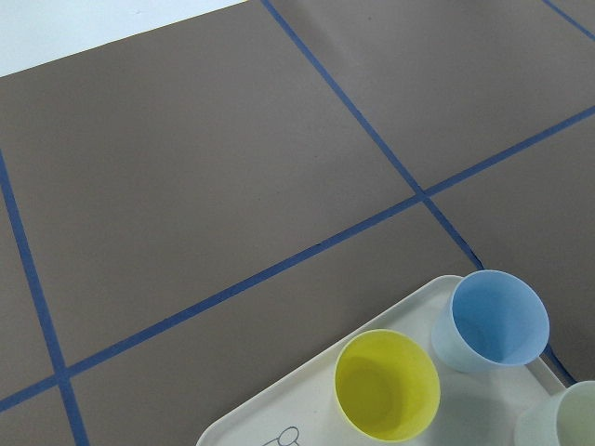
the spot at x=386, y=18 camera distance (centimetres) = 63.3
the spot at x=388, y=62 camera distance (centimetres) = 58.9
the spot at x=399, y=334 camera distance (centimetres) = 33.4
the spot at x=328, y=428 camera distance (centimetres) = 37.1
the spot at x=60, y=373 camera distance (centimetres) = 38.3
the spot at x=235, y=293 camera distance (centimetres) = 42.6
